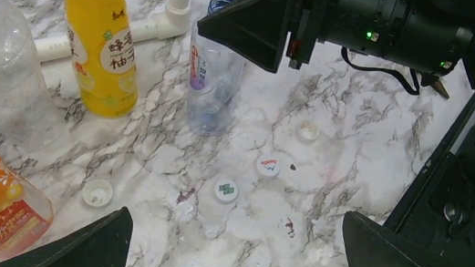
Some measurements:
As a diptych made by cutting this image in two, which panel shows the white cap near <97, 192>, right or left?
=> Left.
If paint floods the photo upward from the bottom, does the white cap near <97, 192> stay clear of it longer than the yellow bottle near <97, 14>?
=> No.
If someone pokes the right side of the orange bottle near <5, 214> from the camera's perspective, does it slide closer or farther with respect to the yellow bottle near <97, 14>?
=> Farther.
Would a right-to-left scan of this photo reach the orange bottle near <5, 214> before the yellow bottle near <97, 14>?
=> No.
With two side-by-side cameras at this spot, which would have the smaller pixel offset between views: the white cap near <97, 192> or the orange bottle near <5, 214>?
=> The white cap.
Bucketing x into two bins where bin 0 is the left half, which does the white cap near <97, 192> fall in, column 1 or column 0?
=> Column 0.
